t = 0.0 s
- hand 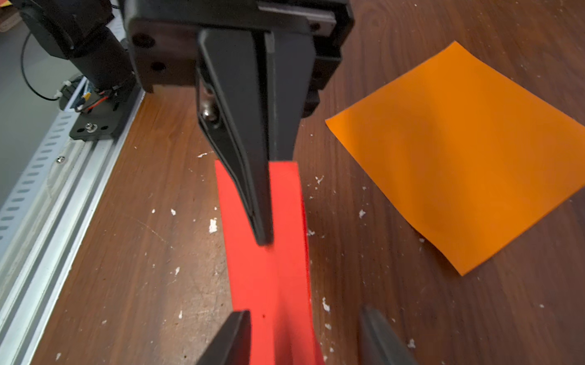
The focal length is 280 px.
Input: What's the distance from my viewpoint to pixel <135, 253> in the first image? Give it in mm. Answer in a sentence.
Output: The camera depth at pixel <135, 253> in the first image is 278 mm.
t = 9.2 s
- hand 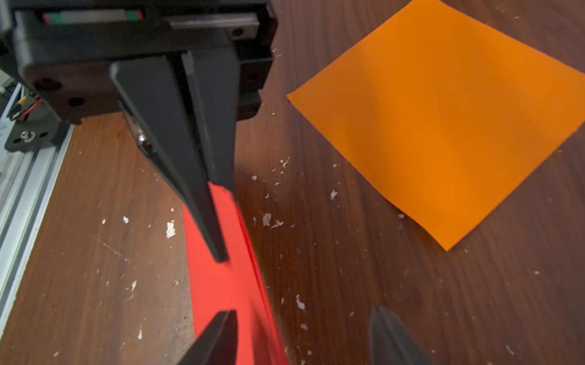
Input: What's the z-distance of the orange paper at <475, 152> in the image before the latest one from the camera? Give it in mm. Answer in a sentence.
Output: In camera coordinates, the orange paper at <475, 152> in the image before the latest one has a depth of 267 mm.
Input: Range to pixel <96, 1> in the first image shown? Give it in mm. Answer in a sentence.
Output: Pixel <96, 1> in the first image shown sits 323 mm from the camera.
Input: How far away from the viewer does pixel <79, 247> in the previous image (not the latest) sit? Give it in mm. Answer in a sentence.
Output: From the lens, pixel <79, 247> in the previous image (not the latest) is about 294 mm away.
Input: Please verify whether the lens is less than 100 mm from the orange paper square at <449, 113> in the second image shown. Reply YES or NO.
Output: NO
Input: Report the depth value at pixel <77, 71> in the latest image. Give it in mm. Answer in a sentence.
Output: From where the picture was taken, pixel <77, 71> in the latest image is about 100 mm away.
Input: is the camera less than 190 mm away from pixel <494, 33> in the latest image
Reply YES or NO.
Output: NO
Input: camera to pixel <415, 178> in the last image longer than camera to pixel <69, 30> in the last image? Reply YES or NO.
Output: YES
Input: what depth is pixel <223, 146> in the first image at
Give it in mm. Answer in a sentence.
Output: The camera is separated from pixel <223, 146> in the first image by 139 mm.
